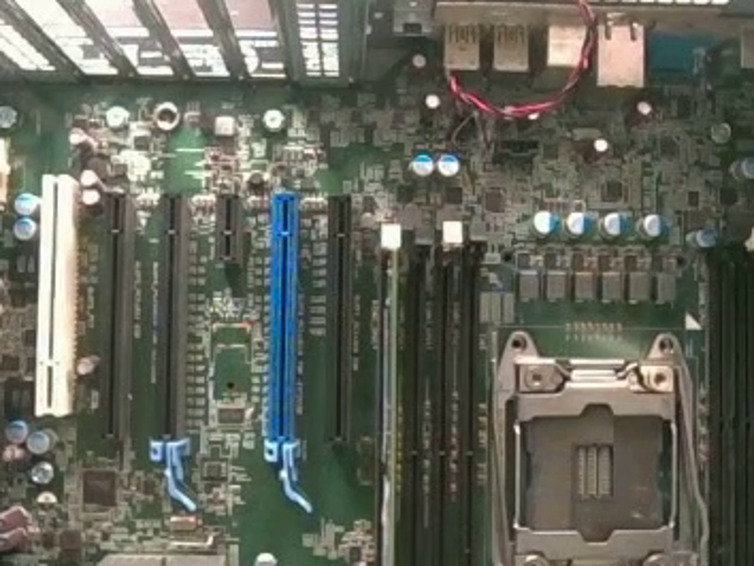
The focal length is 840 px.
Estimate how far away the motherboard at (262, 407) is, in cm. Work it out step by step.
Actual size ≈ 26.2 cm
Endpoints: (6, 410), (709, 402)
Size in the image = sqrt((709 - 6)^2 + (410 - 402)^2) = 703 px
Distance = focal length * actual size / size in the image = 840 * 26.2 / 703 = 31.3 cm
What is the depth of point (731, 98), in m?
0.323
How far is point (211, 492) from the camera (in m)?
0.310
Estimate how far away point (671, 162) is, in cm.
32.1
